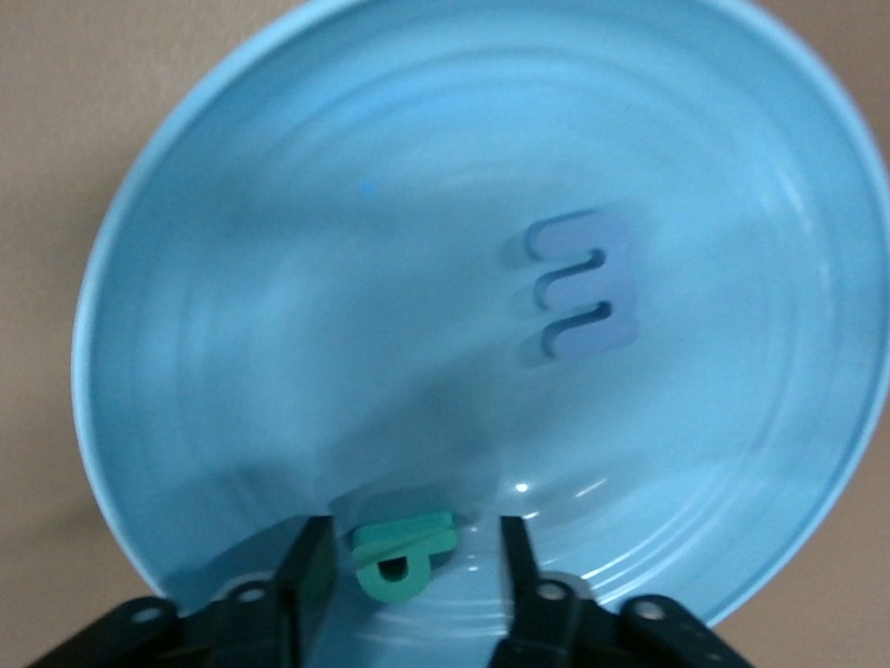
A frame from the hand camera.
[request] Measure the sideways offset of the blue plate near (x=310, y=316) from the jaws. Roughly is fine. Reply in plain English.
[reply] Taken left-right from the claw, the blue plate near (x=310, y=316) is located 2 cm left.
